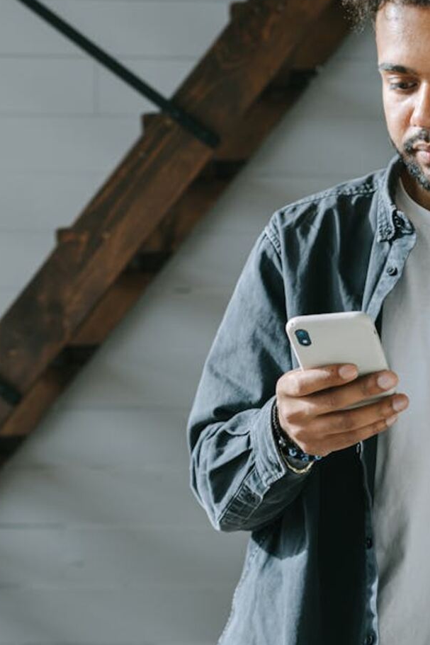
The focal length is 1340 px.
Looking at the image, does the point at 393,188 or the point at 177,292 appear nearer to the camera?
the point at 393,188

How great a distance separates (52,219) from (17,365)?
650mm

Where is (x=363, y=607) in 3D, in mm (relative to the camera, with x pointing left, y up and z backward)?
(-165, -317, -1466)

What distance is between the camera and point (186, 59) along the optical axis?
12.7ft

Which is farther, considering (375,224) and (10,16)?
(10,16)

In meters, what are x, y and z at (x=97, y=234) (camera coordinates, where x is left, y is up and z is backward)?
(0.29, 0.22, -3.39)

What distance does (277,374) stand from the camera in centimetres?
157

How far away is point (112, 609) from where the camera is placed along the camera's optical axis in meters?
3.89

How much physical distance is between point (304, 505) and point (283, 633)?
145 mm

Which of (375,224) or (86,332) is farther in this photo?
(86,332)

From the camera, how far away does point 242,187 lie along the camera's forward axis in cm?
389

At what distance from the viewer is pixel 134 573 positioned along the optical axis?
12.8 feet

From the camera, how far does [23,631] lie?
389 centimetres

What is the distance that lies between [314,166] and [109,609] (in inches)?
55.9

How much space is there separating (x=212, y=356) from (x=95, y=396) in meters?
2.33

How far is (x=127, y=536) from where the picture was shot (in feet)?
12.8

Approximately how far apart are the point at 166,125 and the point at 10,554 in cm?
136

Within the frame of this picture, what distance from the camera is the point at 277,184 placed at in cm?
389

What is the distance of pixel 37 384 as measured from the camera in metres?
3.61

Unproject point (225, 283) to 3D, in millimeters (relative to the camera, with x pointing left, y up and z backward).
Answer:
(-32, 113, -3900)

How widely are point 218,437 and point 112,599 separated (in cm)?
246
